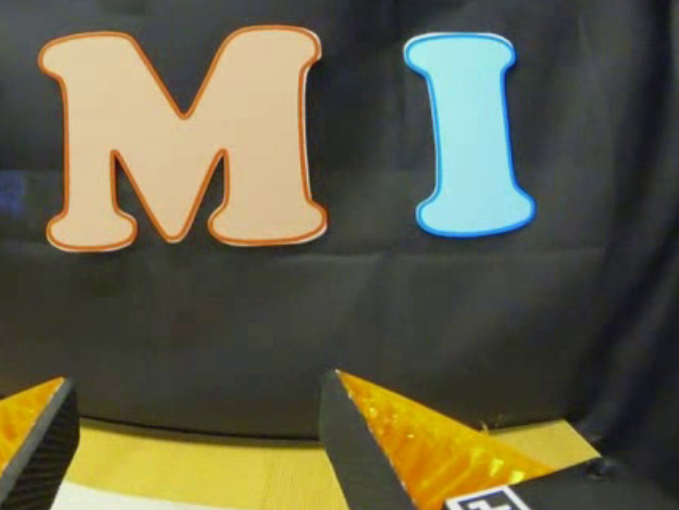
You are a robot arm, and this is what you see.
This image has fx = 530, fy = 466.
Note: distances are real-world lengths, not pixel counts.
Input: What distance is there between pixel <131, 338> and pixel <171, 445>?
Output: 6.4 inches
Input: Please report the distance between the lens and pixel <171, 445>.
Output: 22.6 inches
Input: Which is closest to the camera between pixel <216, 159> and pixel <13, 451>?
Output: Pixel <13, 451>
